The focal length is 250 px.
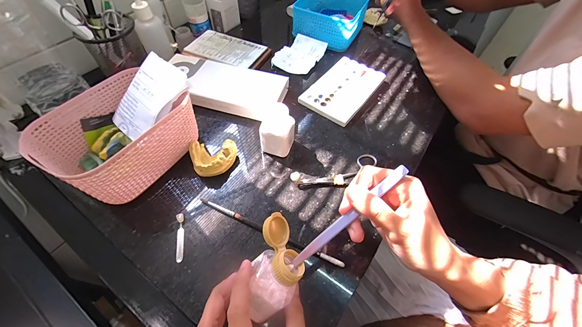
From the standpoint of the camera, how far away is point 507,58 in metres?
0.766

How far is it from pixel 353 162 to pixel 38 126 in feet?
1.285

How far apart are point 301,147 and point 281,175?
5.9 cm

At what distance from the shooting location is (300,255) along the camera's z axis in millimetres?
222

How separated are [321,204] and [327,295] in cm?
10.6

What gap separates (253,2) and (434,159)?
2.047 ft

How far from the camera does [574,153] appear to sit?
437mm

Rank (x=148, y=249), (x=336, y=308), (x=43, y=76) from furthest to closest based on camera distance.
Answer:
(x=43, y=76)
(x=148, y=249)
(x=336, y=308)

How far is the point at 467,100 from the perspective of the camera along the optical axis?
1.279 feet

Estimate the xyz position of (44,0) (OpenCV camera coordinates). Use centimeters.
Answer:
(-35.7, -23.7, 35.5)

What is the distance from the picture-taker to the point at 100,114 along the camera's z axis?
1.094ft

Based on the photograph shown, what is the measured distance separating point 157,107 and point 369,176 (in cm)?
26.5

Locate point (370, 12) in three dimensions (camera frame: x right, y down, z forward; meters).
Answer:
(0.194, -0.370, 0.601)

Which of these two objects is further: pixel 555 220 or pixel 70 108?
pixel 555 220

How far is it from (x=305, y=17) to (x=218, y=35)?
0.191 m

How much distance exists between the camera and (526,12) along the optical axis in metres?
0.546

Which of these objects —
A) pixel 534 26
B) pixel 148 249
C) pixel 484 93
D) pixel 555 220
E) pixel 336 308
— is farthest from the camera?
pixel 534 26

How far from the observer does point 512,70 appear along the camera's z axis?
80.4cm

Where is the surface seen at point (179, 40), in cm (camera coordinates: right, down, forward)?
(-23.9, -26.5, 52.7)

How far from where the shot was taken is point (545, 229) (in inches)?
17.99

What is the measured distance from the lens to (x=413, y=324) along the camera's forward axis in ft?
1.376

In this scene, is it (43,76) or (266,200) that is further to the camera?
(43,76)

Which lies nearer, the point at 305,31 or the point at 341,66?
the point at 341,66
